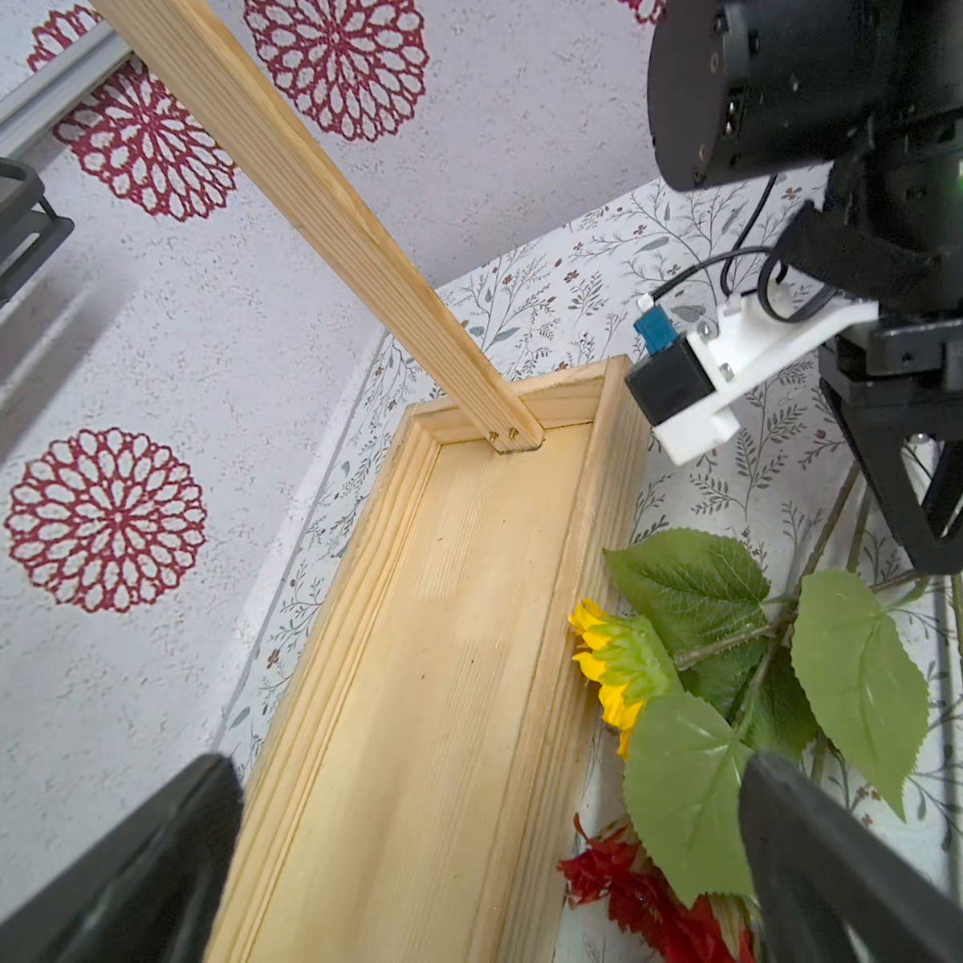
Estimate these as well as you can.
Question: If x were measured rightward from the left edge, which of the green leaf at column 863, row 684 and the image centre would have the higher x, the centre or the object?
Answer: the object

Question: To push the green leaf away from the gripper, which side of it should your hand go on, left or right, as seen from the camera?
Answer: left

